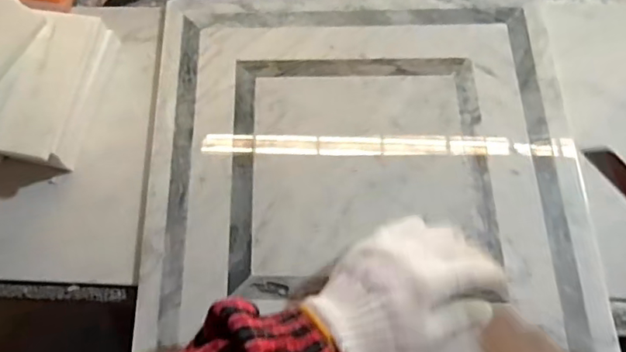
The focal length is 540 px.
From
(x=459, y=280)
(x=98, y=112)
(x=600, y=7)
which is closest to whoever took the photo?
(x=459, y=280)

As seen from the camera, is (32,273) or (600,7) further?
(600,7)

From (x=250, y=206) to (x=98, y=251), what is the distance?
5.77 inches

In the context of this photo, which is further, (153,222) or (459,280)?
(153,222)

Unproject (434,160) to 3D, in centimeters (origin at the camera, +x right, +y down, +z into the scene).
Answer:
(11.2, -1.6, 52.5)

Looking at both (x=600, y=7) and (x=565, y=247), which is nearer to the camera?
(x=565, y=247)

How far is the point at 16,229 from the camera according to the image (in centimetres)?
49.6

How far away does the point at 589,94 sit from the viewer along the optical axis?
0.558 meters

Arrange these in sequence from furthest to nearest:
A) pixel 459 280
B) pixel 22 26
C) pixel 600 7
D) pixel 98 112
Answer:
pixel 600 7
pixel 98 112
pixel 22 26
pixel 459 280

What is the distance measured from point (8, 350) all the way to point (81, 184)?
88.2 centimetres

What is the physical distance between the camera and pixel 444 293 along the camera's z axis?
41.1cm

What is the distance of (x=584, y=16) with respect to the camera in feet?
1.937

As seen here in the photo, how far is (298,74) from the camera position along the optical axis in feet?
1.798

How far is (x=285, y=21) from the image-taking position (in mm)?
562

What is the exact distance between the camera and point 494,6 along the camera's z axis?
0.588m

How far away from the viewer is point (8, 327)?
3.850ft

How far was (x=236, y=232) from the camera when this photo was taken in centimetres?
49.6

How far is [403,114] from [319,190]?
11.1cm

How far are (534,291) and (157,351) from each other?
32.1 centimetres

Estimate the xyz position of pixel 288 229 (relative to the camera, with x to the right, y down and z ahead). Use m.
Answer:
(-0.023, 0.048, 0.498)

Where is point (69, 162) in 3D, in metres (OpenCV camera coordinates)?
(-0.237, -0.013, 0.507)

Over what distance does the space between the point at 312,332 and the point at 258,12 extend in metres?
0.334

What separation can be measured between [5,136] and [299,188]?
27.1 cm
